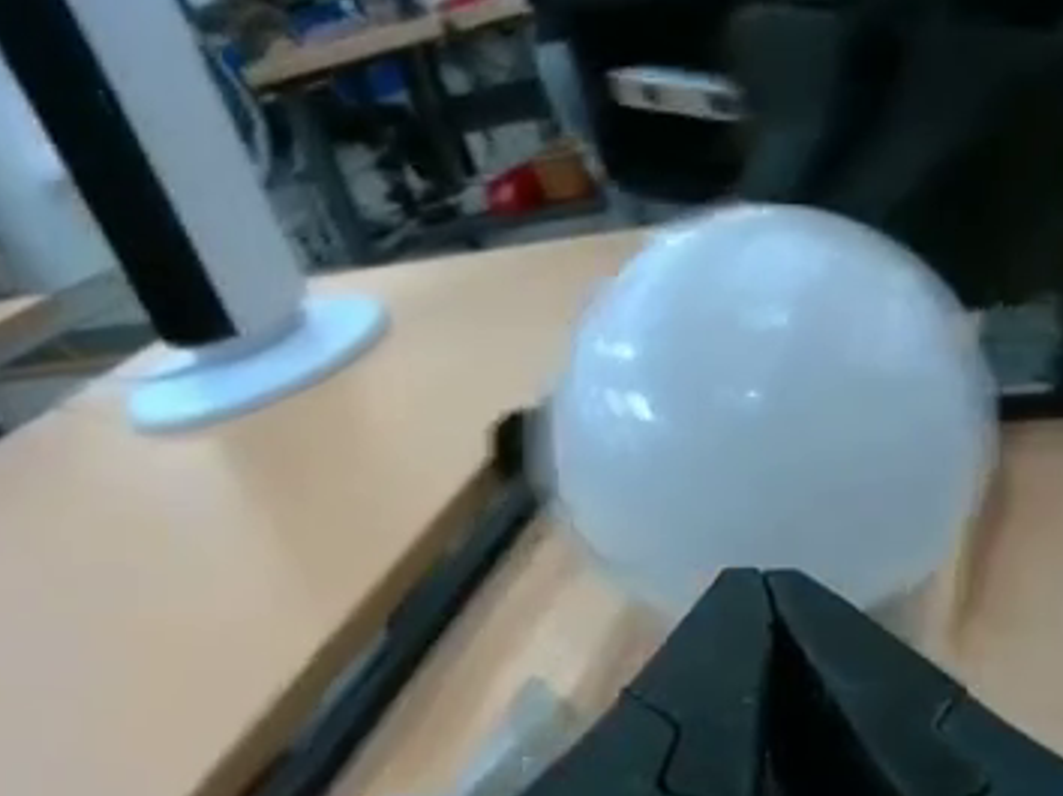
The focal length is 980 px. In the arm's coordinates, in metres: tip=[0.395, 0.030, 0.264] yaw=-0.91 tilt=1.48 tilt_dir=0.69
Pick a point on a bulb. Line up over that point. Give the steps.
Bulb: pixel (776, 419)
Spot straight below the gripper: below the image
Gap right in the image ≈ 0.006 m
Gap up in the image ≈ 0.017 m
Image right, in the arm's axes = (cos(yaw), sin(yaw)) = (cos(-0.91), sin(-0.91)) = (0.614, -0.790)
Image up, in the arm's axes = (-sin(yaw), cos(yaw)) = (0.790, 0.614)
Move = gap right · image right + gap up · image up = 0.006 · (0.614, -0.790) + 0.017 · (0.790, 0.614) = (0.017, 0.006) m
Goal = tip + move = (0.395, 0.030) + (0.017, 0.006) = (0.412, 0.036) m
Length of the move = √(0.017² + 0.006²) = 0.018 m
Lined up to begin with (within 0.02 m)? 0.018 < 0.02, so yes
